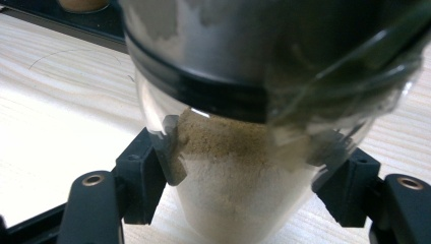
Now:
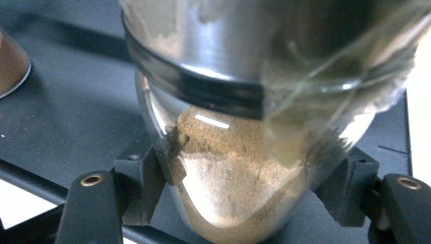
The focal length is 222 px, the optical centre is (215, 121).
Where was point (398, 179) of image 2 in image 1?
on the gripper
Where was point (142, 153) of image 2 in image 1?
on the gripper
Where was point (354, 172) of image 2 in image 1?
on the gripper
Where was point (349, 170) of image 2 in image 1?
on the gripper
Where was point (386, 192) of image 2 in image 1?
on the gripper
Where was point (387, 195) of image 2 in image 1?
on the gripper
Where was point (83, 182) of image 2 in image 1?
on the gripper
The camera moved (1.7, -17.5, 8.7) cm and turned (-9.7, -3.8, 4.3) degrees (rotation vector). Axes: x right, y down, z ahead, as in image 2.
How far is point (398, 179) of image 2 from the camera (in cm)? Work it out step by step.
In image 1: it moves with the camera, so can't triangulate
Depth ≈ 6.7 cm
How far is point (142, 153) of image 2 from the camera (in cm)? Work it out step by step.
In image 1: it moves with the camera, so can't triangulate
Depth ≈ 7.7 cm
